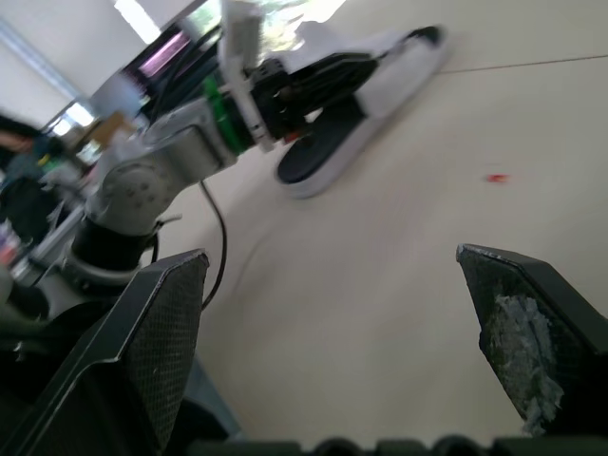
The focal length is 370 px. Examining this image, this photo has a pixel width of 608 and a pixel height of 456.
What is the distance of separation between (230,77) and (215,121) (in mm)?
40

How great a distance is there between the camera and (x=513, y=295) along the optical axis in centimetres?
7.6

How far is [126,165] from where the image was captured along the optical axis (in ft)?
1.036

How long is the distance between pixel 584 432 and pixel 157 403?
74 mm

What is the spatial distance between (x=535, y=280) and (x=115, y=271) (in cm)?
37.2

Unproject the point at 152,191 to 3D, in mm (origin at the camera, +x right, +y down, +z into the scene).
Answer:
(-137, -36, 333)

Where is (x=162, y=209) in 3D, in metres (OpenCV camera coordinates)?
(-0.134, -0.020, 0.352)

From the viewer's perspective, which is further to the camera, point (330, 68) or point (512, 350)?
point (330, 68)

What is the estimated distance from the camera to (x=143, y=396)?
0.064 m

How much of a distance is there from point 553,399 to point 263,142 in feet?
1.000

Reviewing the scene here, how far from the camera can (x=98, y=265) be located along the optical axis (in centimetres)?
35.4

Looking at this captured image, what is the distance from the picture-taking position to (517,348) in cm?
7.5

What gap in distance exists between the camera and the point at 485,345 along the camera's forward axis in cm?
8.7

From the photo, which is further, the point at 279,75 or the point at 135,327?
the point at 279,75

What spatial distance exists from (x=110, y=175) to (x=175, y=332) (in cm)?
28.2

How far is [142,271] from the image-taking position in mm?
81

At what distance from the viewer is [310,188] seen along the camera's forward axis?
0.392 metres

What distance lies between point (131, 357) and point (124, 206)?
303mm

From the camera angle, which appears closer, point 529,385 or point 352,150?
point 529,385

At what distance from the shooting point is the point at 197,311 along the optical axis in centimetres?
9.4

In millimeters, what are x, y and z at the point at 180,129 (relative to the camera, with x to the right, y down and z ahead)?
(-110, -90, 329)
